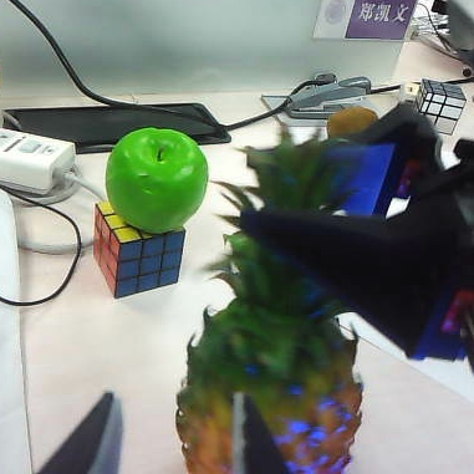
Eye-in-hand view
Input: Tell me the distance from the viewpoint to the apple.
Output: The camera sees the apple at a depth of 40.7 cm.
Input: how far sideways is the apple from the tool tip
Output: Compared with the fingertips, the apple sits off to the side by 4.8 cm left.
